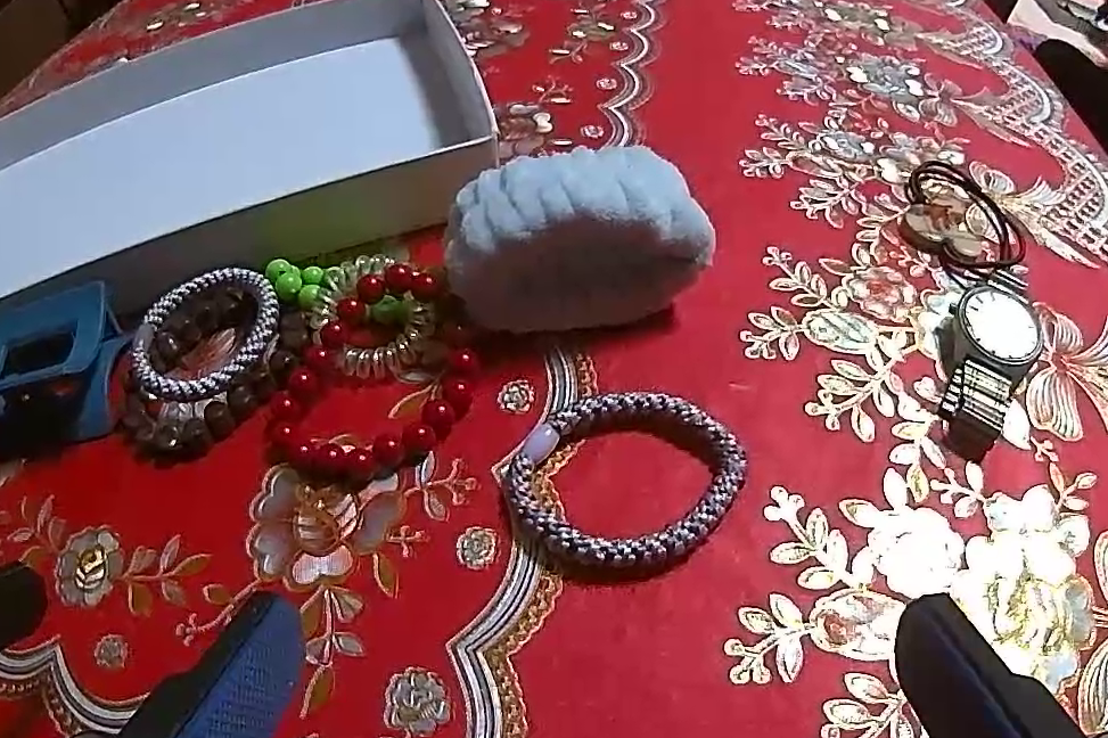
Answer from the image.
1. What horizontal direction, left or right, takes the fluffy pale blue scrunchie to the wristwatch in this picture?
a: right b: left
a
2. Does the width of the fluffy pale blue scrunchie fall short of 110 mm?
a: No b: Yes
b
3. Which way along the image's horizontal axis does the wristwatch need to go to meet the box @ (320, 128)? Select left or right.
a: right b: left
b
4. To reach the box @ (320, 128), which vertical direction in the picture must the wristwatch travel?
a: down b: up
b
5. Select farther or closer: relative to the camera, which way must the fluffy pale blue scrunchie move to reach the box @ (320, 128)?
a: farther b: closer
a
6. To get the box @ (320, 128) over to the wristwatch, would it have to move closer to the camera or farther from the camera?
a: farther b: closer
b
